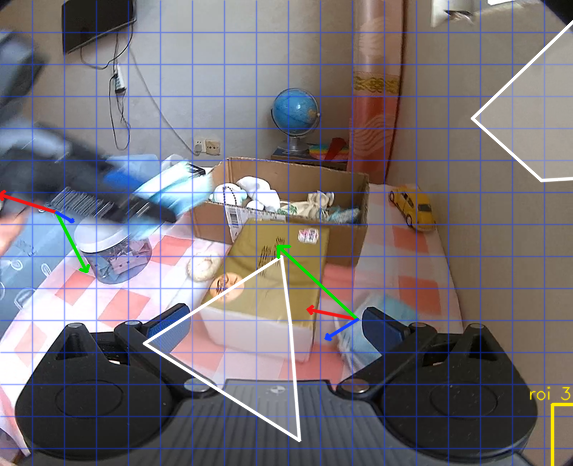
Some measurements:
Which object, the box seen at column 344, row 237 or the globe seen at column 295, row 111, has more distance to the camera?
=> the globe
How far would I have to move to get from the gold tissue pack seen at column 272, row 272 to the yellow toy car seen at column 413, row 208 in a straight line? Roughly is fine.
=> 11 inches
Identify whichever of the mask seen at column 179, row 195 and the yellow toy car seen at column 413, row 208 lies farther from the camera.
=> the yellow toy car
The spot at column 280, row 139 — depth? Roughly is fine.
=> 51 inches
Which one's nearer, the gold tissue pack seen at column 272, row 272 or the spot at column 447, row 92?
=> the gold tissue pack seen at column 272, row 272
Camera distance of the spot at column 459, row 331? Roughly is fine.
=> 9 inches
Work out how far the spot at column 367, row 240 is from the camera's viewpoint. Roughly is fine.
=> 14 inches
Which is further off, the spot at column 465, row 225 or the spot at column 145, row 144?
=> the spot at column 145, row 144
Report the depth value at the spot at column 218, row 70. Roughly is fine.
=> 44 inches
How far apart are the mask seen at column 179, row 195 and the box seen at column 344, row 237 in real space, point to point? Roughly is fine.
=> 7 inches
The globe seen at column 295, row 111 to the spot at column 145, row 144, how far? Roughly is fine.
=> 41 inches
